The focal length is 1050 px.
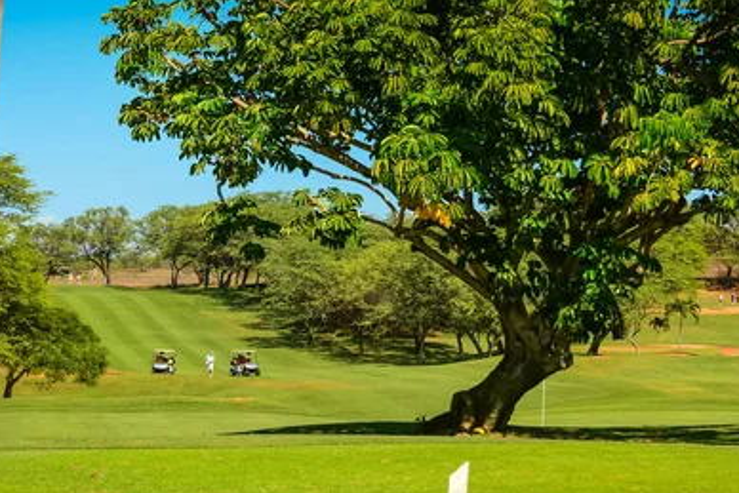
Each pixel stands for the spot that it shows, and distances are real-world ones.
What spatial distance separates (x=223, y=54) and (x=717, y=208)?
36.8ft

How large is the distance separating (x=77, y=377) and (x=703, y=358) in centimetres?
3772

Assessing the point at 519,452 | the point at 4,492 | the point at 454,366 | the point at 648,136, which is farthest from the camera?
the point at 454,366

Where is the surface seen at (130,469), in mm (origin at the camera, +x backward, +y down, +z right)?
(-13971, 2970, -3186)

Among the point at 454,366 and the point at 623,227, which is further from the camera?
the point at 454,366

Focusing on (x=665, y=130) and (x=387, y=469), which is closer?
(x=387, y=469)

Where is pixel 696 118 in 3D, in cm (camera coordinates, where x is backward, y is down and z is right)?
(-2006, -245, 627)

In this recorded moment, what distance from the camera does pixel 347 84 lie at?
68.6 ft

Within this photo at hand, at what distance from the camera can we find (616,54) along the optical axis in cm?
2139

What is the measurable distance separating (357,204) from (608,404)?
1111 inches

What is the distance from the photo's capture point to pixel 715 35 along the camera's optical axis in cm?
2233

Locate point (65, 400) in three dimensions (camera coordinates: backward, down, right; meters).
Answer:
(-48.30, 7.11, -14.00)

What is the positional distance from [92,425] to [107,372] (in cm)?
3775

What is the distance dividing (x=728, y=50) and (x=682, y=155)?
3.14 meters

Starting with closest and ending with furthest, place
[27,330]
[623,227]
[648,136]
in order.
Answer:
[648,136]
[623,227]
[27,330]

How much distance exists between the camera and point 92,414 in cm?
3525

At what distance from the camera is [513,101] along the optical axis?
19603 millimetres

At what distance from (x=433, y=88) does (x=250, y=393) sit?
113 ft

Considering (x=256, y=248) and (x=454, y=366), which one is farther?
(x=454, y=366)

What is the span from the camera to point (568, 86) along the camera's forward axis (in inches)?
846

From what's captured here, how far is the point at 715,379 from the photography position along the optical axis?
57684 millimetres

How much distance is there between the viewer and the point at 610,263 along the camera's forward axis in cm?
2106

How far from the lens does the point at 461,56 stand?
20.1 metres
